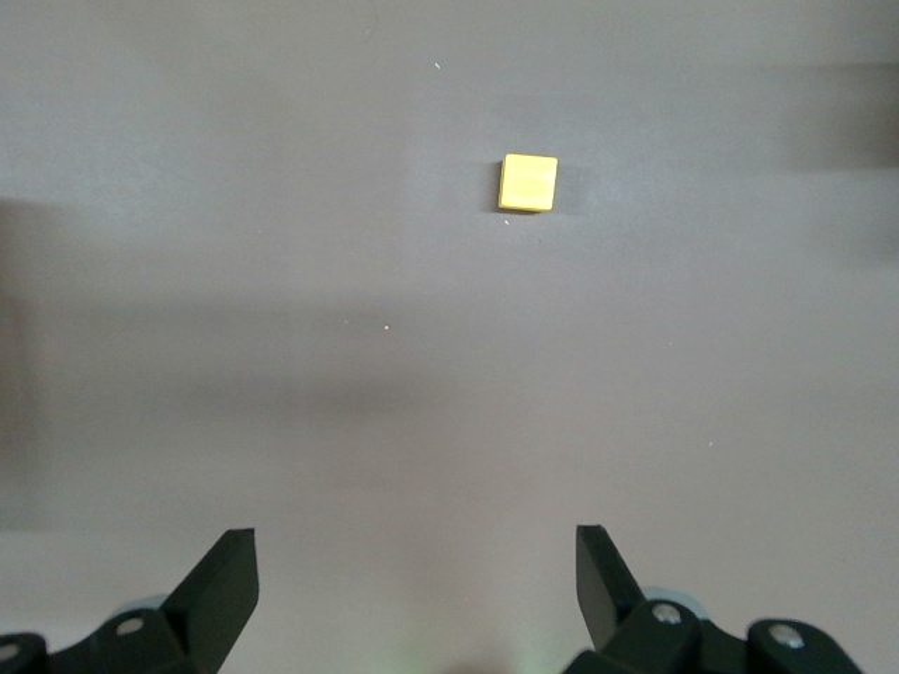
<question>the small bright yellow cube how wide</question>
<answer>about 5.1 centimetres</answer>
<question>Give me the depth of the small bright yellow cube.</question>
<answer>about 51.6 centimetres</answer>
